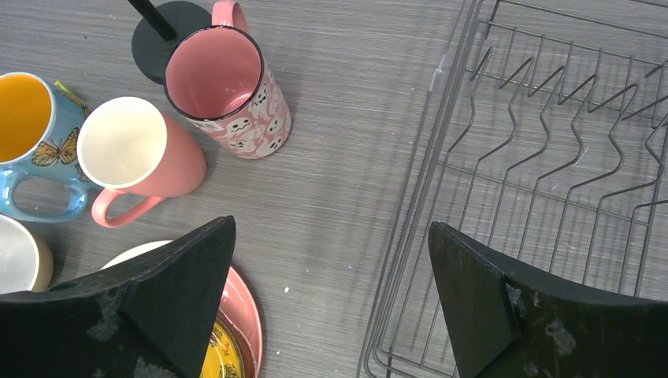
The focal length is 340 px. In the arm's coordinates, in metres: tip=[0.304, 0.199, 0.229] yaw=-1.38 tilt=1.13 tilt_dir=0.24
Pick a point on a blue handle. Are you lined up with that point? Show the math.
Blue handle: pixel (12, 177)
Spot straight below the gripper: (354, 254)
Error right in the image ≈ -0.290 m
Error up in the image ≈ 0.059 m
Image right, in the arm's axes = (cos(yaw), sin(yaw)) = (cos(-1.38), sin(-1.38)) = (0.190, -0.982)
Image up, in the arm's axes = (-sin(yaw), cos(yaw)) = (0.982, 0.190)
Move = error right · image right + error up · image up = -0.290 · (0.190, -0.982) + 0.059 · (0.982, 0.190) = (0.003, 0.296) m
Target = tip + move = (0.304, 0.199) + (0.003, 0.296) = (0.307, 0.495) m
Distance to move = √(0.003² + 0.296²) = 0.296 m
Lined up (within 0.02 m)? 0.296 ≥ 0.02, so no
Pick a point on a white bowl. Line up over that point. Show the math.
White bowl: pixel (26, 259)
Spot straight below the gripper: (354, 254)
Error right in the image ≈ -0.364 m
Error up in the image ≈ -0.007 m
Image right, in the arm's axes = (cos(yaw), sin(yaw)) = (cos(-1.38), sin(-1.38)) = (0.190, -0.982)
Image up, in the arm's axes = (-sin(yaw), cos(yaw)) = (0.982, 0.190)
Move = error right · image right + error up · image up = -0.364 · (0.190, -0.982) + (-0.007) · (0.982, 0.190) = (-0.076, 0.356) m
Target = tip + move = (0.304, 0.199) + (-0.076, 0.356) = (0.228, 0.555) m
Distance to move = √((-0.076)² + 0.356²) = 0.364 m
Lined up before moving (within 0.02 m)? 0.364 ≥ 0.02, so no
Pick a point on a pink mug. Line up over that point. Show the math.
Pink mug: pixel (224, 92)
Spot straight below the gripper: (354, 254)
Error right in the image ≈ -0.128 m
Error up in the image ≈ 0.159 m
Image right, in the arm's axes = (cos(yaw), sin(yaw)) = (cos(-1.38), sin(-1.38)) = (0.190, -0.982)
Image up, in the arm's axes = (-sin(yaw), cos(yaw)) = (0.982, 0.190)
Move = error right · image right + error up · image up = -0.128 · (0.190, -0.982) + 0.159 · (0.982, 0.190) = (0.132, 0.156) m
Target = tip + move = (0.304, 0.199) + (0.132, 0.156) = (0.436, 0.355) m
Distance to move = √(0.132² + 0.156²) = 0.204 m
Lined up before moving (within 0.02 m)? 0.204 ≥ 0.02, so no
